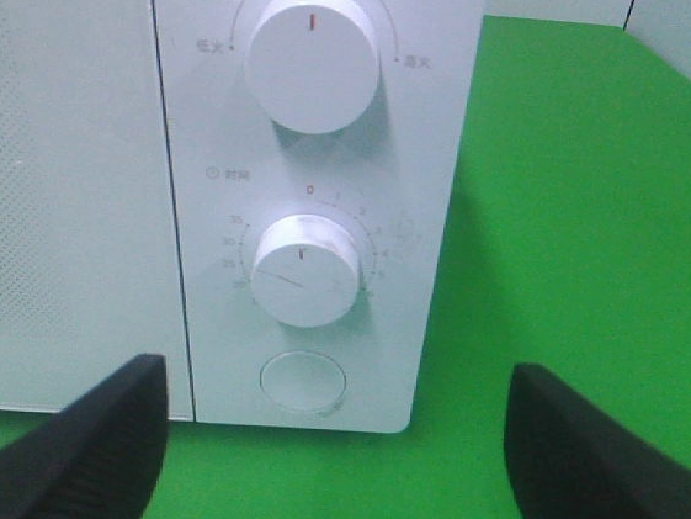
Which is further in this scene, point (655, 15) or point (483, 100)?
point (655, 15)

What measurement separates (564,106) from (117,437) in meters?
0.65

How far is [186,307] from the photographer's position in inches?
9.13

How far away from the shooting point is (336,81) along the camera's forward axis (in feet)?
0.55

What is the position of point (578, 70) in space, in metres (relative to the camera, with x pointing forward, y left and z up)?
(0.750, -0.283, 0.230)

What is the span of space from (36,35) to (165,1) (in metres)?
0.04

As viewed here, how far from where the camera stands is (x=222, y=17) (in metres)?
0.17

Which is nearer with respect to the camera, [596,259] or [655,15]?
[596,259]

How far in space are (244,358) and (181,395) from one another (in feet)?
0.12

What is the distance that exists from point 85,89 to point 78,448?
0.443ft

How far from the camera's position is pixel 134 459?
0.330ft

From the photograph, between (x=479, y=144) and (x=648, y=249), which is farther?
(x=479, y=144)

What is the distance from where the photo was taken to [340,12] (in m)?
0.16

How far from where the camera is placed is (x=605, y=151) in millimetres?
568

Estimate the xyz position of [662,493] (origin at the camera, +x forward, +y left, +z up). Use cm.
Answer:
(7.8, -3.9, -2.9)

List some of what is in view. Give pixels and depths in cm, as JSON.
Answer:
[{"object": "round button", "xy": [304, 382], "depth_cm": 25.3}]

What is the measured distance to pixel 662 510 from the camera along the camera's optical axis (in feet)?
0.24

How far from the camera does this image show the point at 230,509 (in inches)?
10.15
